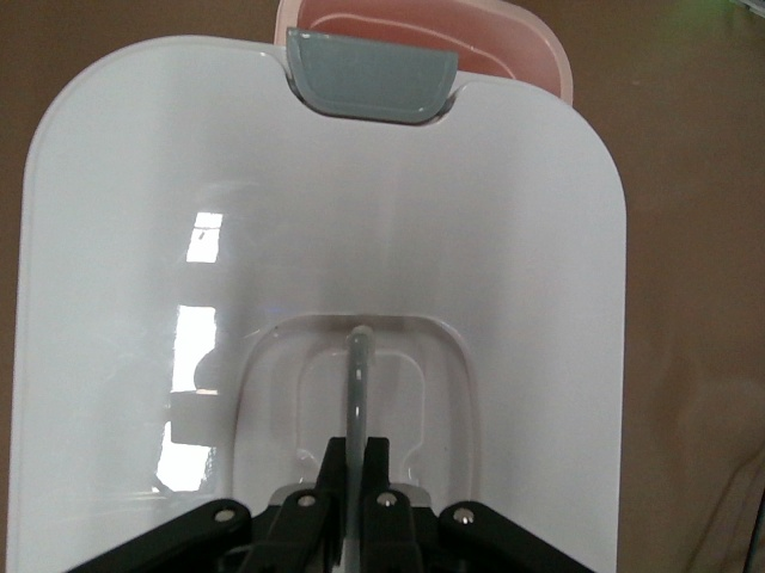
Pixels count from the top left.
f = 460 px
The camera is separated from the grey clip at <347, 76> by 161 millimetres.
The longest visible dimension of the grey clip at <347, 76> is 56 millimetres.
